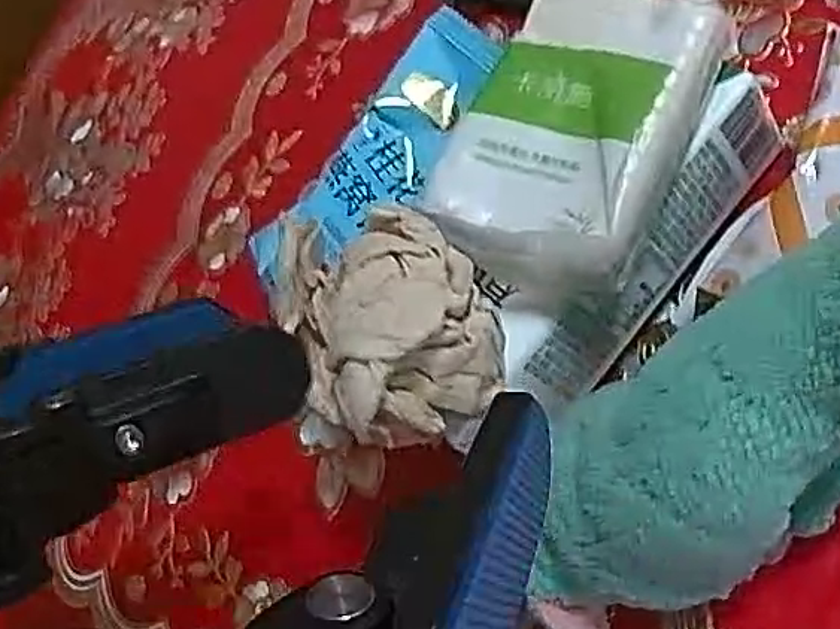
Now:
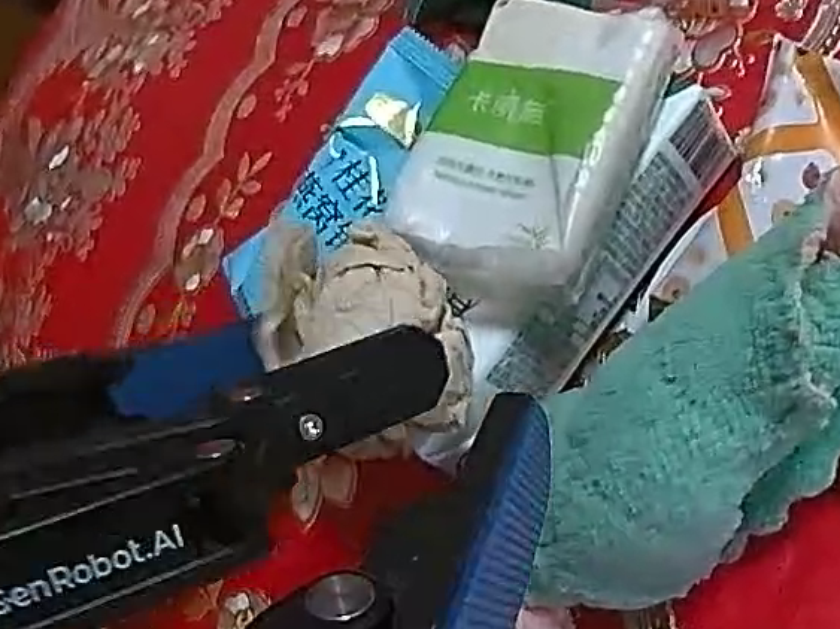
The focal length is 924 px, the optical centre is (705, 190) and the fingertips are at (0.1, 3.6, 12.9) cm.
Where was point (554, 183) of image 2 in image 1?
[601, 167]
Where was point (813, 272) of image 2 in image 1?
out of view
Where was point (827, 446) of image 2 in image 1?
out of view
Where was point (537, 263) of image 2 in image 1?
[583, 249]
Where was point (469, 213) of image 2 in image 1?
[511, 197]
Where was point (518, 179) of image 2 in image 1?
[564, 163]
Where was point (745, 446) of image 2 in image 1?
[802, 447]
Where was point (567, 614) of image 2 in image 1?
[603, 613]
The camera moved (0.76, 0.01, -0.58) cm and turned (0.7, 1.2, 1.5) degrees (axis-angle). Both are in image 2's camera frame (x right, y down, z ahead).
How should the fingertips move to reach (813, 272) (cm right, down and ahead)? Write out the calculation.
Same point in image 1: out of view, so can't triangulate
Depth by eye ~ 17.0 cm
Right of the camera = (x - centre x) * depth / focal length = (813 - 705) * 17.0 / 924 = 2.0 cm
Down from the camera = (y - centre y) * depth / focal length = (272 - 190) * 17.0 / 924 = 1.5 cm
Offset = (right, down, depth) - fingertips = (2.0, 1.5, 17.0) - (0.1, 3.6, 12.9) = (1.9, -2.1, 4.1) cm
Between the fingers? no
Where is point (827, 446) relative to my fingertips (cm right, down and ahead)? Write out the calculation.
Same point in image 1: out of view, so can't triangulate
Depth by eye ~ 18.5 cm
Right of the camera ~ 2.5 cm
Down from the camera ~ 5.3 cm
Offset = (right, down, depth) - fingertips = (2.5, 5.3, 18.5) - (0.1, 3.6, 12.9) = (2.4, 1.7, 5.6) cm
Between the fingers? no
